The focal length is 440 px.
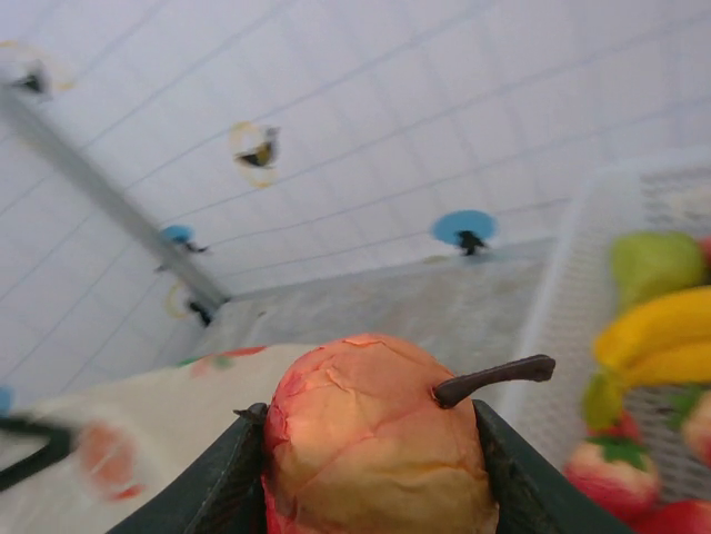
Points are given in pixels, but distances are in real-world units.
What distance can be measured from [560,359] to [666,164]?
8.21 inches

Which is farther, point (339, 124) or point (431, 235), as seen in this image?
point (431, 235)

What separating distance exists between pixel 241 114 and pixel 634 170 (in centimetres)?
46.4

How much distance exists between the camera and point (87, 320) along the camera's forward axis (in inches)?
29.06

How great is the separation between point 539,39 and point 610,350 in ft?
0.945

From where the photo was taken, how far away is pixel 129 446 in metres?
0.250

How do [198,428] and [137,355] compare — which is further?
[137,355]

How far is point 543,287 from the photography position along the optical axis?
357 mm

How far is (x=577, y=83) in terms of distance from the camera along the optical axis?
42.1cm

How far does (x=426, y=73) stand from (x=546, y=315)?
0.928 feet

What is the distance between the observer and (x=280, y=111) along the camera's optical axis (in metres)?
0.555

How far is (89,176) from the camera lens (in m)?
0.747

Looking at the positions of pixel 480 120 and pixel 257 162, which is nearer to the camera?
pixel 480 120

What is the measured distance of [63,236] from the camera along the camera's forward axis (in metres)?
0.726

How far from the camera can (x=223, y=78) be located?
545 mm

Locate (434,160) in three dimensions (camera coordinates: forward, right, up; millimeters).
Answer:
(536, 93, 132)

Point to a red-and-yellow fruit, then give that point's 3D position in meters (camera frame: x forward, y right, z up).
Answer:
(367,427), at (0.076, 0.001, -0.028)

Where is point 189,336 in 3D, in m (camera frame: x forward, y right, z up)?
(0.890, -0.350, -0.141)
